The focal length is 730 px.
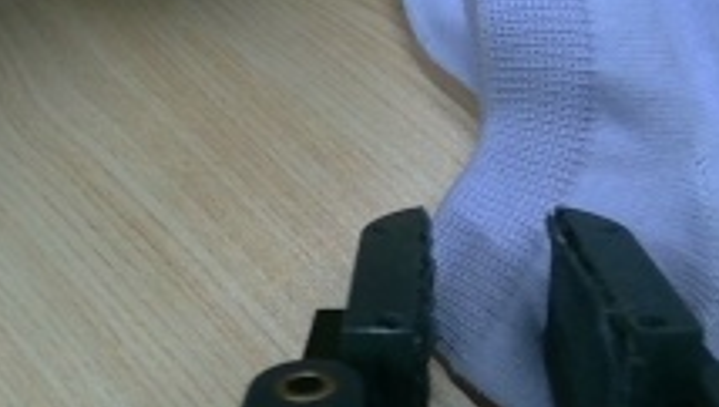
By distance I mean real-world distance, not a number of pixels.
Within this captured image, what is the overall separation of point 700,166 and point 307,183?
6.4 centimetres

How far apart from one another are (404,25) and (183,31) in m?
0.044

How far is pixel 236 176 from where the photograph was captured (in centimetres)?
13.0

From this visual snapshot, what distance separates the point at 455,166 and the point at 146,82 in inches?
2.43

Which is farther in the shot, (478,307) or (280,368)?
(478,307)

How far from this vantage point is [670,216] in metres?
0.089

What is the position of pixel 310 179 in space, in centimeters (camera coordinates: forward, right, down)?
(12.8, -0.8, -0.4)

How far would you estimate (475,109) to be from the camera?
0.129 metres

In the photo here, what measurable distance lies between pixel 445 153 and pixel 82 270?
64mm

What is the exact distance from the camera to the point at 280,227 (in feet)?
0.408

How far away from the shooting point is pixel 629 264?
77 mm

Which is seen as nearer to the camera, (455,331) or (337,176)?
(455,331)

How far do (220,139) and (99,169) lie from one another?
0.87 inches

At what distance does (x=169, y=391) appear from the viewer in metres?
0.114

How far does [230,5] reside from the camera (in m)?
0.149

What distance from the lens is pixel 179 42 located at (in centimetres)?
14.6

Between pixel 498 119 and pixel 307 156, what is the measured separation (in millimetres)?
43

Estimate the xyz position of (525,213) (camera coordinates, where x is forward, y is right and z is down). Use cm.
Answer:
(9.4, 2.2, 0.1)

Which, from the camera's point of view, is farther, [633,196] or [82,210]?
[82,210]

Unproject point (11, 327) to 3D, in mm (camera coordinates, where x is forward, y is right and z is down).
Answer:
(124, -56, 20)

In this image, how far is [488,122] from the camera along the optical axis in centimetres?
9.9

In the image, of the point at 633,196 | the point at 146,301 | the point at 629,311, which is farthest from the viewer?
the point at 146,301

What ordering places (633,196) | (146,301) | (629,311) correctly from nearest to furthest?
(629,311) < (633,196) < (146,301)
